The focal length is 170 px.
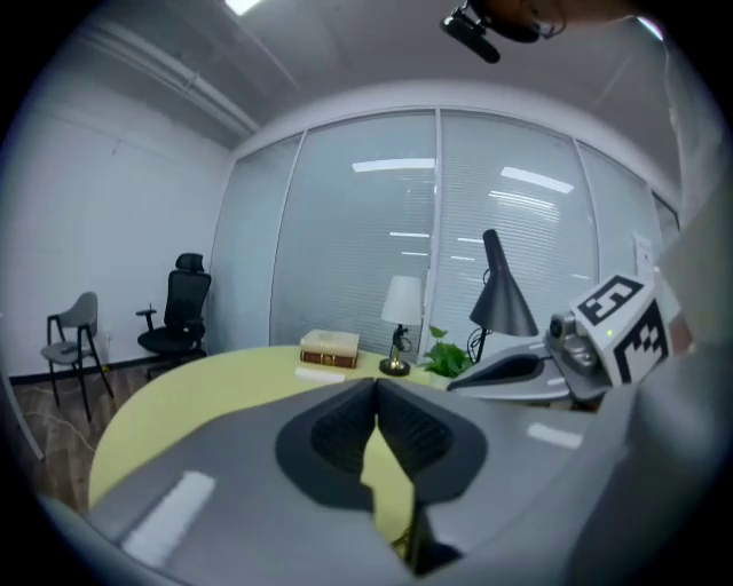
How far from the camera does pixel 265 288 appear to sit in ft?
4.044

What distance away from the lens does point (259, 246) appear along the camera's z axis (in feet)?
4.175

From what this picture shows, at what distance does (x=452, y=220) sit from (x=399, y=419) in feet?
3.335

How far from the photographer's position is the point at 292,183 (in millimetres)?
1191

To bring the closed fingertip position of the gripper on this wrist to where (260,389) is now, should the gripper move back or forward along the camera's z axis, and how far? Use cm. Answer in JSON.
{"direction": "forward", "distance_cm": 30.0}

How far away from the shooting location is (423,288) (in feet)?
2.979

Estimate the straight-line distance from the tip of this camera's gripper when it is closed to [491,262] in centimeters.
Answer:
39.3

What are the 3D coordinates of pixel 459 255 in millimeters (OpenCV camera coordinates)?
(480, -193, 854)

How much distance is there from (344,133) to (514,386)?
5.504 ft

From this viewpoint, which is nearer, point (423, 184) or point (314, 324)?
point (423, 184)

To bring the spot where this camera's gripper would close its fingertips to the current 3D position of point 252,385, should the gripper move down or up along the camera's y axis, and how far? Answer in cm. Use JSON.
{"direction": "down", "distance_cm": 22.6}

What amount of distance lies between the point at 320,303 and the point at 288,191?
0.950m

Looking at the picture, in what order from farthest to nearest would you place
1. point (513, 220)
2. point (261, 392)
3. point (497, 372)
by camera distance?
1. point (513, 220)
2. point (261, 392)
3. point (497, 372)

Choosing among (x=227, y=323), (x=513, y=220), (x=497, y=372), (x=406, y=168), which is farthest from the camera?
(x=227, y=323)

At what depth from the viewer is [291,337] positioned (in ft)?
3.763

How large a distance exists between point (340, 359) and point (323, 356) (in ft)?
0.225

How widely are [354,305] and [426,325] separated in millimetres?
427

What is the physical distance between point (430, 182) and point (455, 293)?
2.193ft

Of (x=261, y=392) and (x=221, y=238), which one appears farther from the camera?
(x=221, y=238)

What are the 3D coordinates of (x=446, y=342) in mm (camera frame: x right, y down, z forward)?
(407, 274, 861)

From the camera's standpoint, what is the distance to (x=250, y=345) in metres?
1.292

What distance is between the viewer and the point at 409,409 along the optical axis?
7.0 cm

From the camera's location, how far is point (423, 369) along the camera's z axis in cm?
70.9

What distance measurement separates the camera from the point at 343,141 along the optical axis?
1073 mm

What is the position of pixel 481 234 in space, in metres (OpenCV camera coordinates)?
(0.607, -0.315, 0.819)

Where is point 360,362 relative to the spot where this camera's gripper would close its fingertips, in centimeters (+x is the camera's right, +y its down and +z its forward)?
(-5.1, 25.6, 61.2)
